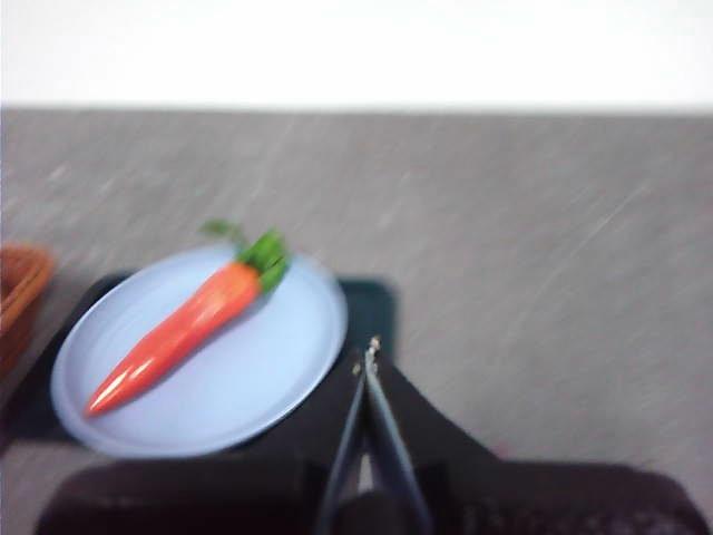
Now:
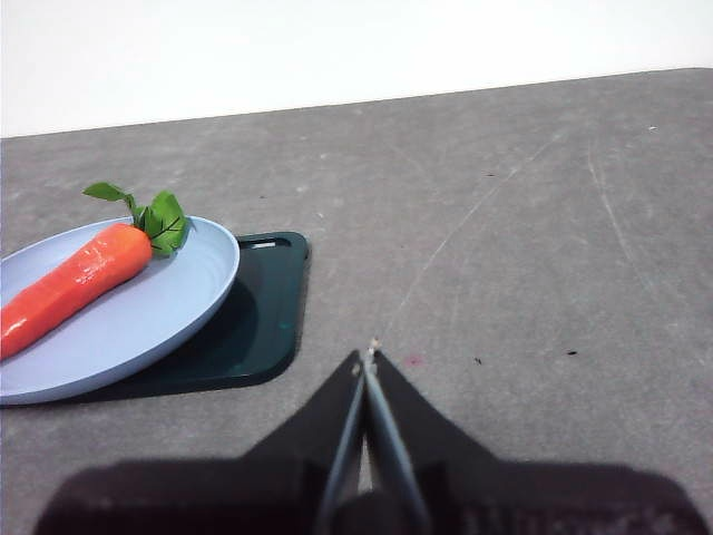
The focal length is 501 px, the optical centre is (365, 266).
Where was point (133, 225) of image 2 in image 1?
[240, 263]
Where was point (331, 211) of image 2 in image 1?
[416, 252]
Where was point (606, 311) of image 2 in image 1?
[687, 418]
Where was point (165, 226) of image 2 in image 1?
[269, 265]
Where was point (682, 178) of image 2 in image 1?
out of view
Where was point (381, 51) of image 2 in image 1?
[467, 63]
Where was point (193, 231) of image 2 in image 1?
[292, 270]
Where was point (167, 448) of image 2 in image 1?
hidden
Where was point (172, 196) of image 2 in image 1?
[277, 240]
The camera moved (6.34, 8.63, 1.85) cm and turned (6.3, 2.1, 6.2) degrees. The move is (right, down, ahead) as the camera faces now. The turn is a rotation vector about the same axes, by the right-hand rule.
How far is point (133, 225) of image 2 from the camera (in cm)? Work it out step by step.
In image 1: (240, 263)
Lens distortion: small
Corrected for the turn = (240, 263) rotated by (-6.3, -2.1, -6.2) degrees = (223, 333)
Parallax in y = 333 - 225 = 108 px
Pixels from centre = 333 - 266 = 67 px
Depth = (focal length × move down - pixels from centre × move ahead) / parallax = (501 × 8.63 - 67 × 1.85) / 108 = (4323.63 - 123.95) / 108 = 4199.68 / 108 = 38.9 cm
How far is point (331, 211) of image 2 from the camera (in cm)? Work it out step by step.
In image 1: (416, 252)
Lens distortion: small
Corrected for the turn = (416, 252) rotated by (-6.3, -2.1, -6.2) degrees = (399, 303)
Parallax in y = 303 - 211 = 92 px
Pixels from centre = 303 - 266 = 37 px
Depth = (focal length × move down - pixels from centre × move ahead) / parallax = (501 × 8.63 - 37 × 1.85) / 92 = (4323.63 - 68.45) / 92 = 4255.18 / 92 = 46.3 cm
